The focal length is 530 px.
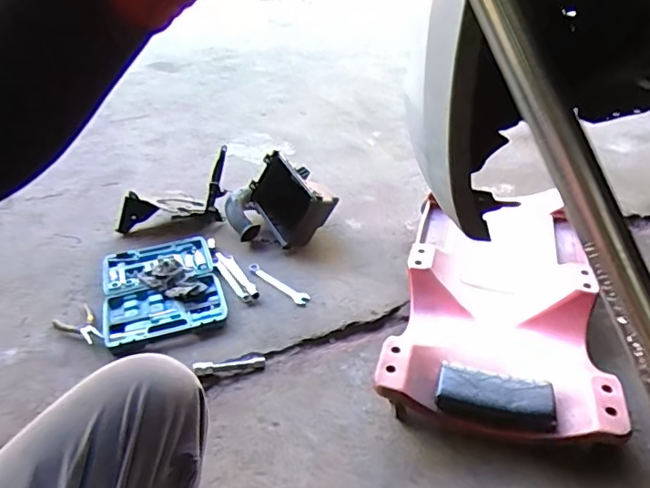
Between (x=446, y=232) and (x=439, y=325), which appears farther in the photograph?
(x=446, y=232)

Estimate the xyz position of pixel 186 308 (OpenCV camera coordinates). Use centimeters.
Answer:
(-33.3, 15.4, 126.5)

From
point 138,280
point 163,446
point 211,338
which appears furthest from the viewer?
point 138,280

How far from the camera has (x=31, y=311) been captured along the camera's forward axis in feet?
4.315

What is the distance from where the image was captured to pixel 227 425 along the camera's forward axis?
1.002 m

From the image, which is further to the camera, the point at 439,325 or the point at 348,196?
the point at 348,196

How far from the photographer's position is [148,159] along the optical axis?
83.98 inches

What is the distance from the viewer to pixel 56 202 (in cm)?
178.8

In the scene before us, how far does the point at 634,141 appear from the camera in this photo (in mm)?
2000

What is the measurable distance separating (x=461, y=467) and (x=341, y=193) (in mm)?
1102

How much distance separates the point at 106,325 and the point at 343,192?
3.029 feet

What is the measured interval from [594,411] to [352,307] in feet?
1.865

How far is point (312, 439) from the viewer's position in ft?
3.181

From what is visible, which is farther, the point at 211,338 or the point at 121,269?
the point at 121,269

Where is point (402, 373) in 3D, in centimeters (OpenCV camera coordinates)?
(14.4, 23.9, 97.4)

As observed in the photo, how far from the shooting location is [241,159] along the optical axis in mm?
2095

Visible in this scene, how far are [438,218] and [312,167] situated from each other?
68.0cm

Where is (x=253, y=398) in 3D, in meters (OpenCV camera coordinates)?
(-0.143, 0.309, 1.057)

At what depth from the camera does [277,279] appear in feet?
4.580

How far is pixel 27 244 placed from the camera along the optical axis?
160.1 centimetres

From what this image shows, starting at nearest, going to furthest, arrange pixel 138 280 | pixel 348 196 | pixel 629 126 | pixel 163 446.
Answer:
pixel 163 446, pixel 138 280, pixel 348 196, pixel 629 126

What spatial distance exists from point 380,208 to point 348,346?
611mm

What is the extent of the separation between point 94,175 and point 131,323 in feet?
3.257
